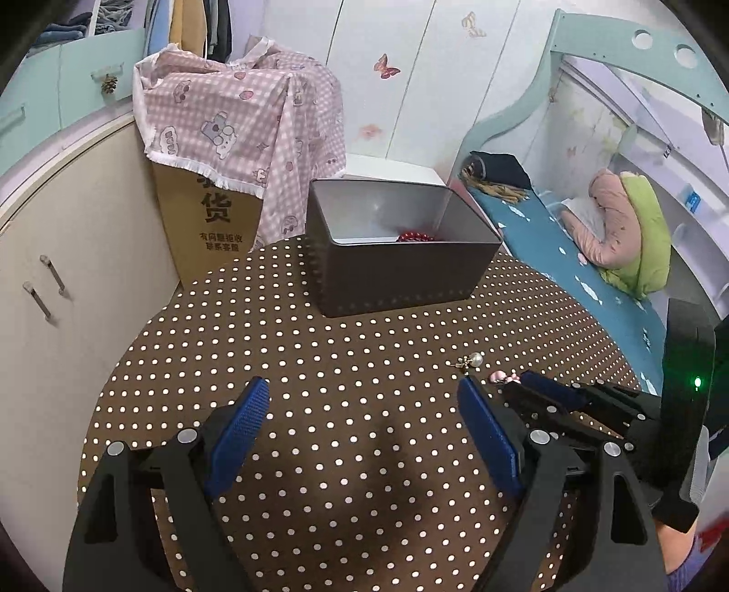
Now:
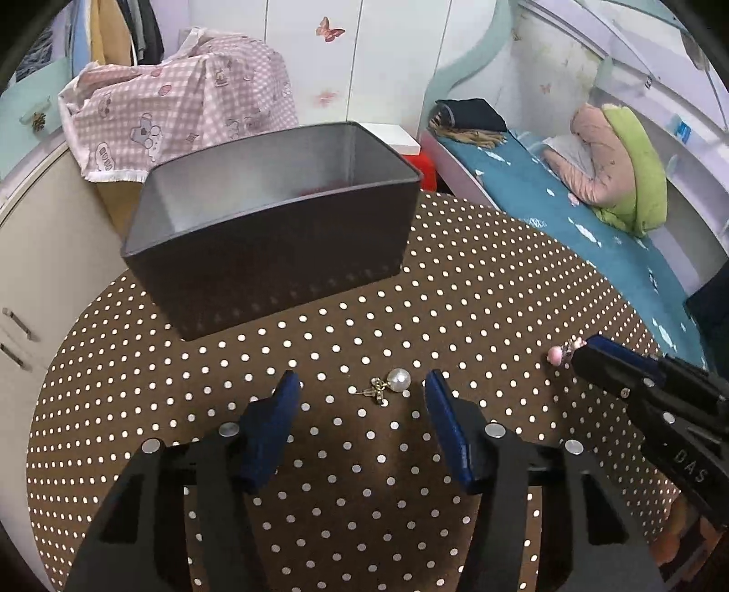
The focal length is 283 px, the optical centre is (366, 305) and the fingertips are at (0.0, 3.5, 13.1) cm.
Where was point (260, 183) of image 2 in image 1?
[367, 217]
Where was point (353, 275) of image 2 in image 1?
[432, 295]
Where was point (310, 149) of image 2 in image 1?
[411, 200]
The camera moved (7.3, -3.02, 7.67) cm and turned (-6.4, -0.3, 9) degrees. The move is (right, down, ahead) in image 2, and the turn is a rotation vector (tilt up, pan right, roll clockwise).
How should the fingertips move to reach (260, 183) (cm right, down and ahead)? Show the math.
Same point in image 1: (367, 217)
Lens distortion: too large to triangulate
Depth ≈ 17.9 cm
Right of the camera ≈ -7.6 cm
Down from the camera ≈ -8.7 cm
Offset = (right, down, depth) − fingertips = (-7.6, -8.7, 17.9) − (0.0, 3.5, 13.1) = (-7.6, -12.2, 4.8) cm
If I closed now, would that point be between the fingertips? no
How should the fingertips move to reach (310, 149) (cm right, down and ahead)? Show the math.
Same point in image 1: (411, 200)
Lens distortion: too large to triangulate
Depth ≈ 17.4 cm
Right of the camera ≈ -3.9 cm
Down from the camera ≈ -11.0 cm
Offset = (right, down, depth) − fingertips = (-3.9, -11.0, 17.4) − (0.0, 3.5, 13.1) = (-3.9, -14.5, 4.3) cm
If I closed now, would that point be between the fingertips? no
